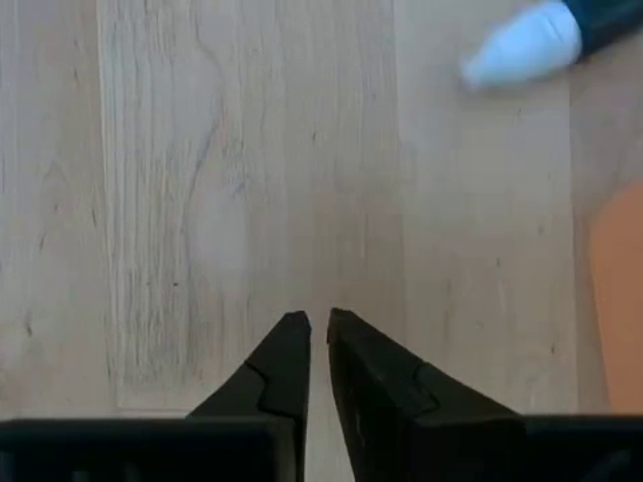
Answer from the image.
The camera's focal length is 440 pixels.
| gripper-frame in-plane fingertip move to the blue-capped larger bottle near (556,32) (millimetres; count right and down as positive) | +61, -69 |
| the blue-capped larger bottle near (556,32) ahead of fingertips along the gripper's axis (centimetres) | 2.3 |
